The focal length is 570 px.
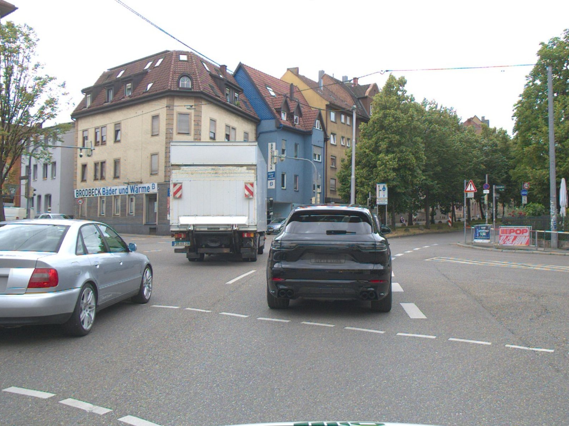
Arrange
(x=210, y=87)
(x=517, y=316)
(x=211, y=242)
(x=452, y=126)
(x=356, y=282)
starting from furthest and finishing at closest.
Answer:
1. (x=452, y=126)
2. (x=210, y=87)
3. (x=211, y=242)
4. (x=517, y=316)
5. (x=356, y=282)

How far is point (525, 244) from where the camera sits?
91.8ft

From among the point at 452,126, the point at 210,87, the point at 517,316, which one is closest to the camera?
the point at 517,316

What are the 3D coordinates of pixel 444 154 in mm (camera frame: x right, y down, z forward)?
(15941, -5520, 56591)

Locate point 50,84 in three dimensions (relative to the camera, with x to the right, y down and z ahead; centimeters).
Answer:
(-1169, -613, 2919)

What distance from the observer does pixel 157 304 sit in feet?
31.7

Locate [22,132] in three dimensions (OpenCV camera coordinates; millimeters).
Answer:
(-13242, -3896, 29690)

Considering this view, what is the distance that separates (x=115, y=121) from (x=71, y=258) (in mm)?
49874

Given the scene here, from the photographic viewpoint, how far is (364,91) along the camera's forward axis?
7882 centimetres

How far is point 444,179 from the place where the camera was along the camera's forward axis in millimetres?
52949

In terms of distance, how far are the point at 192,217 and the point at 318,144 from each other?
4837 centimetres

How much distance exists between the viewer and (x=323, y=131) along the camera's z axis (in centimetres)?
6483

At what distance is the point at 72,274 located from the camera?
669 centimetres

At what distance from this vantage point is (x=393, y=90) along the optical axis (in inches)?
1897

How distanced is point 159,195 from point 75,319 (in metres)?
43.1

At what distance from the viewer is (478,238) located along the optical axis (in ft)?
103

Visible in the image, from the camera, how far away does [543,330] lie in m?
7.53

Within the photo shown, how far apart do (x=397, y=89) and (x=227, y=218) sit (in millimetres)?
34049

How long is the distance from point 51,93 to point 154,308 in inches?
937

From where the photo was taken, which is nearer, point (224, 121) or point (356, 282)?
point (356, 282)

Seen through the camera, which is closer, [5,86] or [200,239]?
[200,239]

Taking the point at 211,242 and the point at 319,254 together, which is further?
the point at 211,242

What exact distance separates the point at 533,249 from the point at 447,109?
34.7 meters
